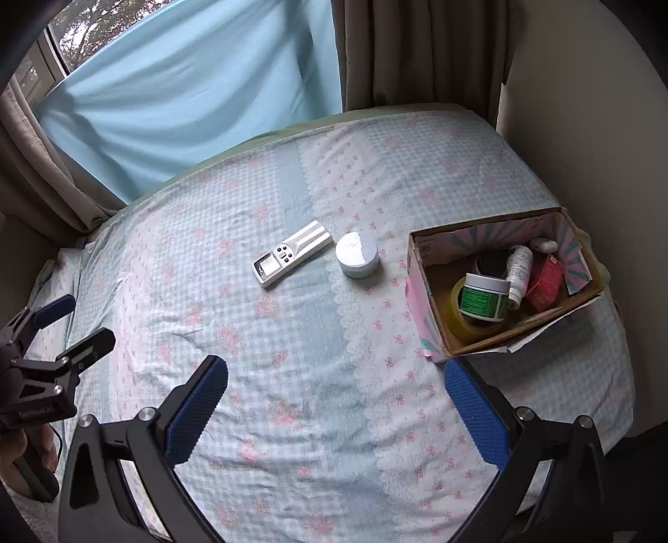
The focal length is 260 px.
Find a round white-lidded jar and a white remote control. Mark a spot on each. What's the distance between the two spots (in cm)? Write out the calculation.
Round white-lidded jar: pixel (357, 254), depth ≈ 40.8 cm
White remote control: pixel (291, 252), depth ≈ 46.0 cm
Offset in the image plane ≈ 11.5 cm
Depth offset = 46.0 - 40.8 = 5.2 cm
Total distance = √(offset in the image plane² + depth offset²) = √(11.5² + 5.2²) = 12.6 cm
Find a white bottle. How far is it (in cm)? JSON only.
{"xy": [519, 268], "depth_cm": 33.6}
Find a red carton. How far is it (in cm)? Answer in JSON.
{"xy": [545, 282], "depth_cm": 30.2}
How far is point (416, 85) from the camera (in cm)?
63.7
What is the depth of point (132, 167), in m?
0.781
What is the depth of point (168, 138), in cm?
74.7
